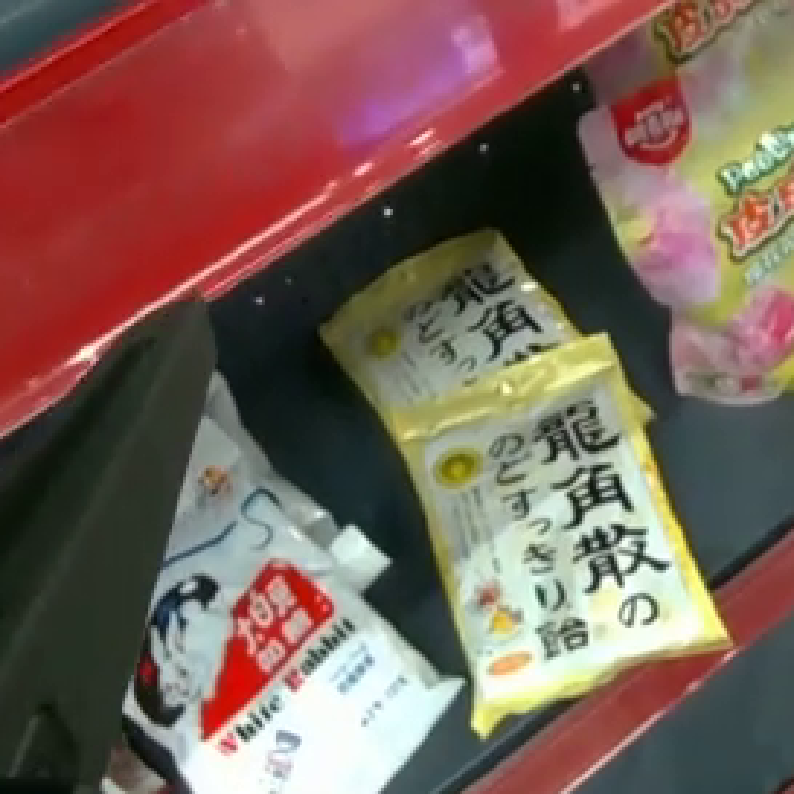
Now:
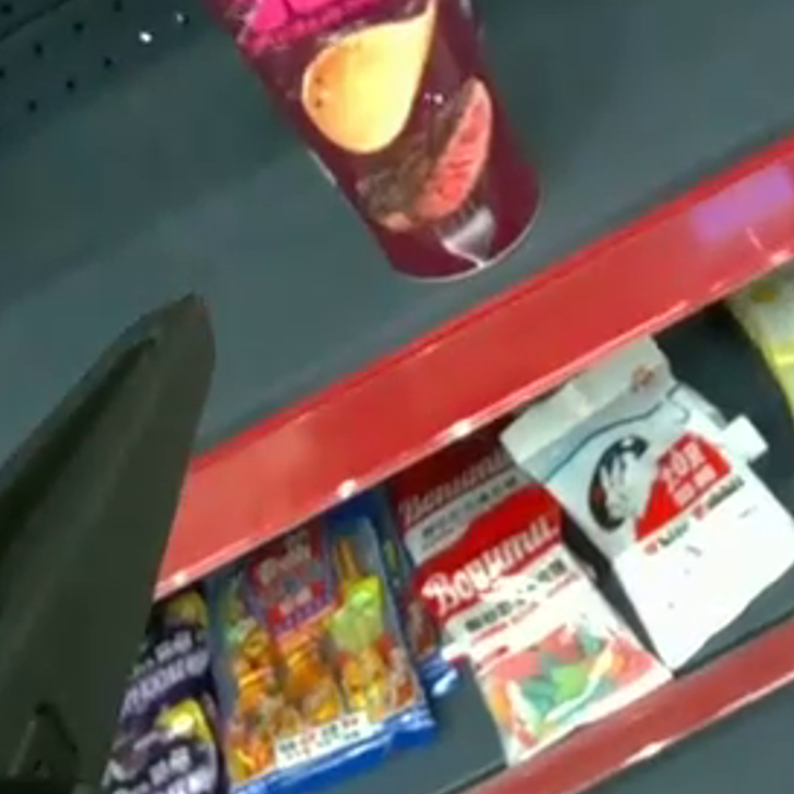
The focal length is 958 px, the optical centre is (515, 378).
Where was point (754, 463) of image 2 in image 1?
[370, 592]
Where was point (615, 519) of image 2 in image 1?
[172, 708]
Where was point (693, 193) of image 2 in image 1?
out of view
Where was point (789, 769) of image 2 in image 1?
out of view
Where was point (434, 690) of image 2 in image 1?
out of view
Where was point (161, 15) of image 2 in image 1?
out of view
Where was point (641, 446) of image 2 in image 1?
[208, 590]
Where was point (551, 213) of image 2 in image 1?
out of view
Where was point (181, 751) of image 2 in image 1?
out of view
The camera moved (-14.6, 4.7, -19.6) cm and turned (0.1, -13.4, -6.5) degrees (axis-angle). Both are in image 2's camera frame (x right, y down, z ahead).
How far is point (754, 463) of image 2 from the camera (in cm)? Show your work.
Match in image 1: (370, 592)
Lens distortion: small
Without the rotation = (370, 592) rotated by (-0.1, 13.4, 6.5) degrees = (572, 587)
Parallax in x = 572 - 754 = -182 px
Pixels from centre = 572 - 515 = 57 px
Depth = (focal length * move right - pixels from centre * move ahead) / parallax = (958 * (-14.6) - 57 * (-19.6)) / (-182) = (-13986.8 - (-1117.2)) / (-182) = -12869.6 / (-182) = 70.7 cm
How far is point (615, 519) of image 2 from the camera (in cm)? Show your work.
Match in image 1: (172, 708)
Lens distortion: small
Without the rotation = (172, 708) rotated by (-0.1, 13.4, 6.5) degrees = (376, 665)
Parallax in x = 376 - 615 = -239 px
Pixels from centre = 376 - 515 = -139 px
Depth = (focal length * move right - pixels from centre * move ahead) / parallax = (958 * (-14.6) - (-139) * (-19.6)) / (-239) = (-13986.8 - 2724.4) / (-239) = -16711.2 / (-239) = 69.9 cm
